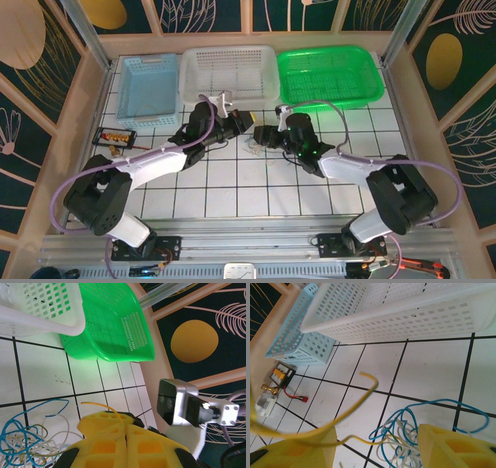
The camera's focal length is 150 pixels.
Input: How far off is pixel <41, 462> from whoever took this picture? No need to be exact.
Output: 9 inches
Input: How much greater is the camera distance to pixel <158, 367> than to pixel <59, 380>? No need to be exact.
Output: 16 inches
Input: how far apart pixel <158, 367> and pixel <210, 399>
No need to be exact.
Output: 22 inches
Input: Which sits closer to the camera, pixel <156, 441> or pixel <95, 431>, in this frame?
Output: pixel <156, 441>
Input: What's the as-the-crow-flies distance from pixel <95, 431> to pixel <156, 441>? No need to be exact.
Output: 5 inches
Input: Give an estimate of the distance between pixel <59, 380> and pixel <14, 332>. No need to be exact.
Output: 4 inches
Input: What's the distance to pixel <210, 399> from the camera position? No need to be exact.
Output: 5 inches
